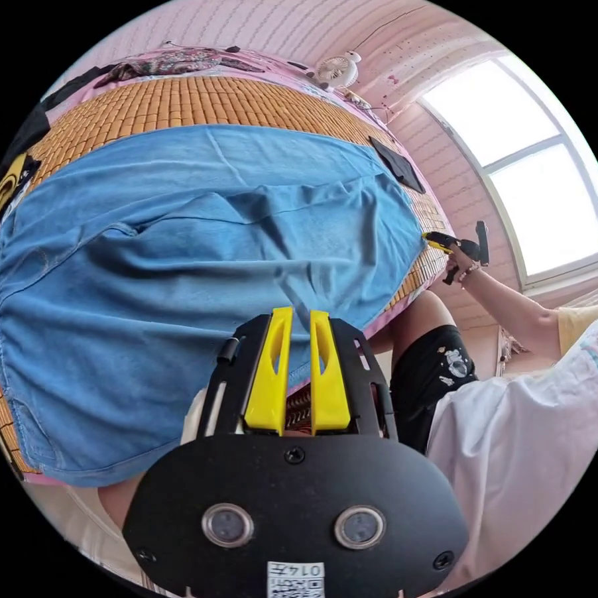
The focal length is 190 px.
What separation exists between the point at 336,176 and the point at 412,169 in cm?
71.2

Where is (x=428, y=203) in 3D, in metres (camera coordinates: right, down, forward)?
(0.635, -0.479, 0.723)

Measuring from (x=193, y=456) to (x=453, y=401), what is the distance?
378mm

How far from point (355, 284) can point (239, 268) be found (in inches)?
6.93

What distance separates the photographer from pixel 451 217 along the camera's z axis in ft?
3.909

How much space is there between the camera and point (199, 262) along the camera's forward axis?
0.173m

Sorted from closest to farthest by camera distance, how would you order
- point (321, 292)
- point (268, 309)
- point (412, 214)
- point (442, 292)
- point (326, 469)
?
point (326, 469)
point (268, 309)
point (321, 292)
point (412, 214)
point (442, 292)

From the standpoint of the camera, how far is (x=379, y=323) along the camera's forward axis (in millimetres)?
348

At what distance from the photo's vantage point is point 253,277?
8.01 inches

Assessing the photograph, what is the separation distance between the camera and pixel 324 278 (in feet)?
0.839

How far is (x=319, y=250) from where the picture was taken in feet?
0.872

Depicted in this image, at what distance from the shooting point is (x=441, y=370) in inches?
11.83

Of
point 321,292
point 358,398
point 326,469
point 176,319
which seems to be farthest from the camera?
point 321,292

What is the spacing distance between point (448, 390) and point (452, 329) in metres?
0.165

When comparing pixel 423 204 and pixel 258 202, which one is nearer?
pixel 258 202

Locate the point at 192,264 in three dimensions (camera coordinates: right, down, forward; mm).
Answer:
(-107, -35, 170)

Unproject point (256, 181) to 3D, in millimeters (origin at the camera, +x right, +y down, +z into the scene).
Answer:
(-68, -186, 259)

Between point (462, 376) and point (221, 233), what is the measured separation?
0.490 meters

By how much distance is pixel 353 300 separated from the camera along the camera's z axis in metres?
0.272

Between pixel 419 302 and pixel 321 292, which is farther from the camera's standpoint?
pixel 419 302

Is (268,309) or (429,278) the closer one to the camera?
(268,309)

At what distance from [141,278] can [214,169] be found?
194 mm

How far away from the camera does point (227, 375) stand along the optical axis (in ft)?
0.242
